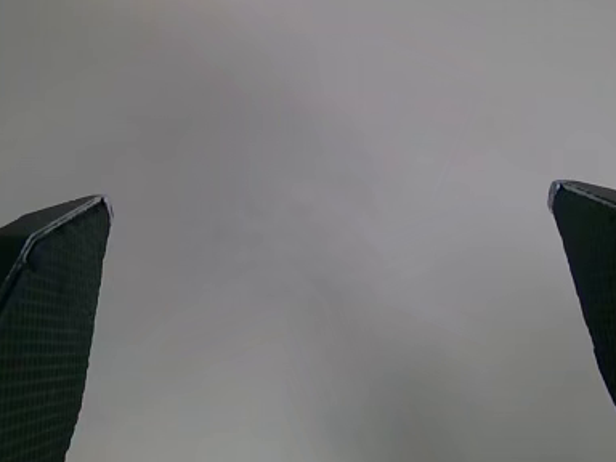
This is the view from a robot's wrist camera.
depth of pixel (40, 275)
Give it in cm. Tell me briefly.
I'd say 7 centimeters.

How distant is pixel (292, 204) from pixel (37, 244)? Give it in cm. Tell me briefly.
Roughly 21 centimeters in a straight line.

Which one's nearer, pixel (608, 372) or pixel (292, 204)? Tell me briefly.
The closer one is pixel (608, 372).

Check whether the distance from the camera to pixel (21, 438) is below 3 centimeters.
no

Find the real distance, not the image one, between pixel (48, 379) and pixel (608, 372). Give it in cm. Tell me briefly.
It's about 7 centimeters.

